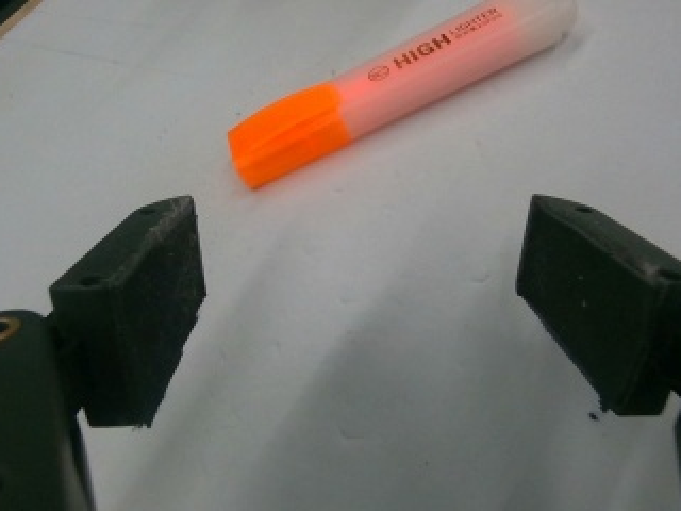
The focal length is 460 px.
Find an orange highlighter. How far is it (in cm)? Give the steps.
Position in the image: (313, 122)
Edge pixels: (388, 52), (416, 109)
Apparent span = √((416 - 388)² + (109 - 52)²) = 64 px
Physical span ≈ 2.2 cm
Distance from the camera = focal length · physical span / apparent span = 460 · 2.2 / 64 = 15.8 cm
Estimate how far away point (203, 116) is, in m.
0.198
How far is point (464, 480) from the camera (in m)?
0.098
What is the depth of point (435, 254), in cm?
12.8
